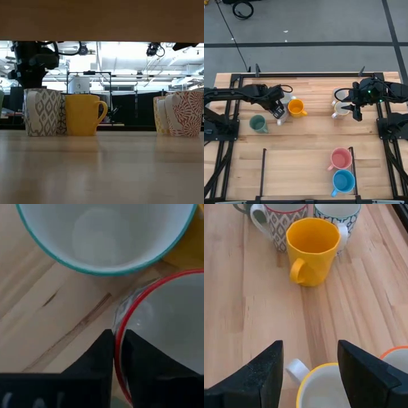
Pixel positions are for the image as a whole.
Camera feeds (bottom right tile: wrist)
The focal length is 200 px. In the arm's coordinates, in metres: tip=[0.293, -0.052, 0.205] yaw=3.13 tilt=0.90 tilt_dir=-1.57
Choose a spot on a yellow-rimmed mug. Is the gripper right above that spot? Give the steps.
Yellow-rimmed mug: pixel (323, 394)
Going straight down, the gripper lands at: (307, 385)
Error right in the picture ≈ 0.021 m
Error up in the picture ≈ -0.002 m
Picture right, in the arm's axes = (cos(yaw), sin(yaw)) = (cos(3.13), sin(3.13)) = (-1.000, 0.012)
Picture up, in the arm's axes = (-sin(yaw), cos(yaw)) = (-0.012, -1.000)
Move = error right · picture right + error up · picture up = 0.021 · (-1.000, 0.012) + (-0.002) · (-0.012, -1.000) = (-0.021, 0.002) m
New position = tip + move = (0.293, -0.052) + (-0.021, 0.002) = (0.272, -0.050) m
Distance to move = √((-0.021)² + 0.002²) = 0.021 m
Lined up (within 0.02 m)? 0.021 ≥ 0.02, so no
